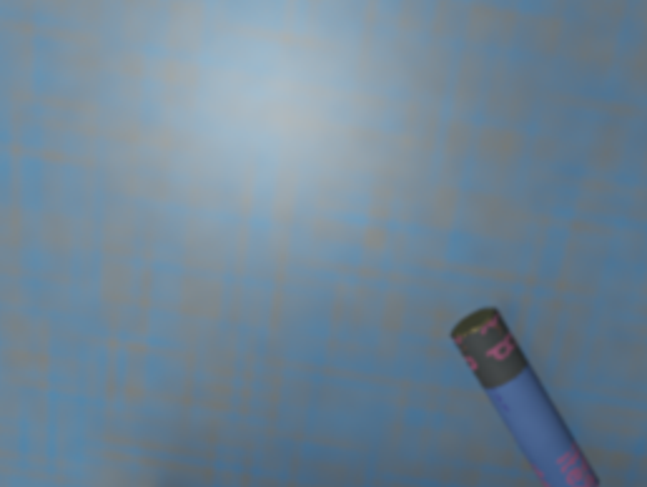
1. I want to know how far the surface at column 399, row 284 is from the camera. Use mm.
That's 146 mm.
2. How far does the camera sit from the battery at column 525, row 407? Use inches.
5.4 in from the camera.
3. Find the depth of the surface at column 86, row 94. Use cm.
Roughly 14.5 cm from the viewpoint.
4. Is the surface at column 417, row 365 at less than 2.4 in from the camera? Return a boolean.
false
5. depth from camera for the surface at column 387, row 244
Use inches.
The camera is 5.7 in from the surface at column 387, row 244.
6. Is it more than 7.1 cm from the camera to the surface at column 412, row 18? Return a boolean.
true
